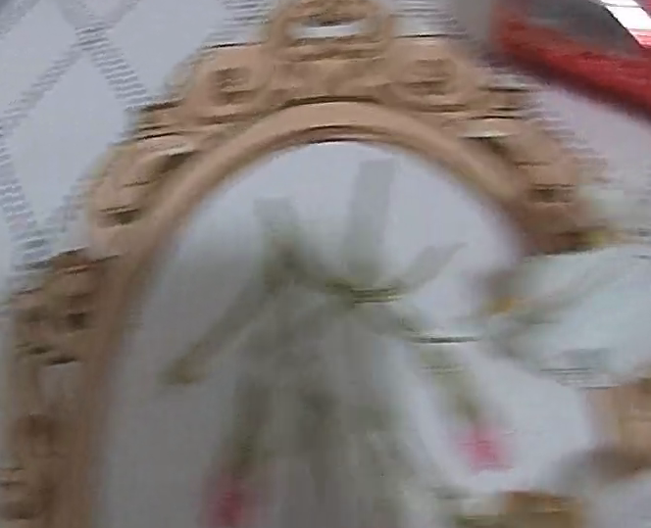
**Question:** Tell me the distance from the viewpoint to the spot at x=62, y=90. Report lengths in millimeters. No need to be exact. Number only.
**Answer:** 206

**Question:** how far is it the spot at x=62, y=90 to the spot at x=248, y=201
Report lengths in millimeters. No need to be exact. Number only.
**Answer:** 96

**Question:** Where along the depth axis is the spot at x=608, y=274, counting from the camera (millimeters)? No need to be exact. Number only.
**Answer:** 150

